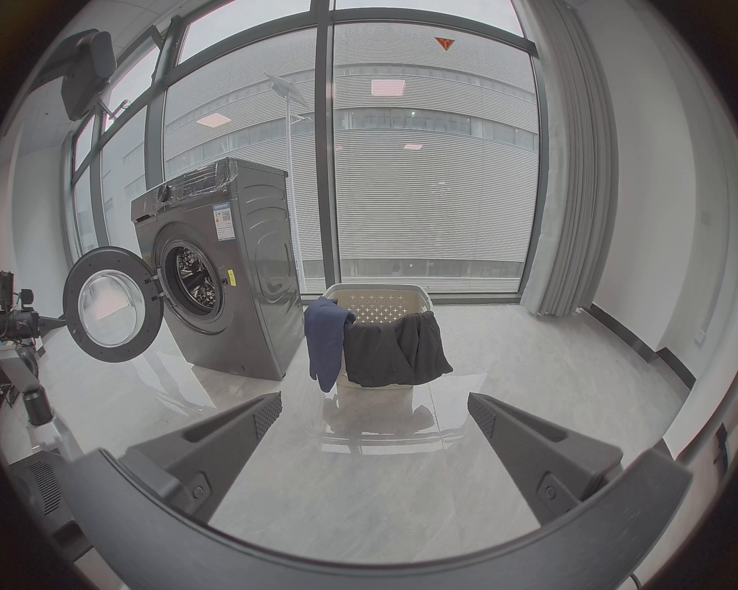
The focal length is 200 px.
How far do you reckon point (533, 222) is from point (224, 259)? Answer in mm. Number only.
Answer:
1836
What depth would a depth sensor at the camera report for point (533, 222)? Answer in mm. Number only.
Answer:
1177
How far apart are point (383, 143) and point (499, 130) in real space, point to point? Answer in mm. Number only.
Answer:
797
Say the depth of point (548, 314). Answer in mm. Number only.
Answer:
1181
